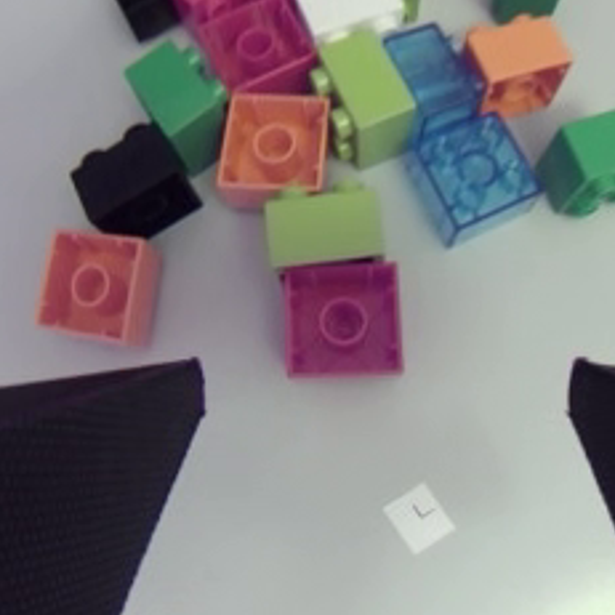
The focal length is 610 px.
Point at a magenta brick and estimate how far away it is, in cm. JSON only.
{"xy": [339, 294], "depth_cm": 17.5}
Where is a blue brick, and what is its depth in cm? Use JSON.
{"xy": [467, 169], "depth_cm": 18.6}
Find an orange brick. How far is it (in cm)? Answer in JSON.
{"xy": [520, 59], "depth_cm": 18.4}
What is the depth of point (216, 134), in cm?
18.7
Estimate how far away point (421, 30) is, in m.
0.187
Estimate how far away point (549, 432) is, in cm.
17.8
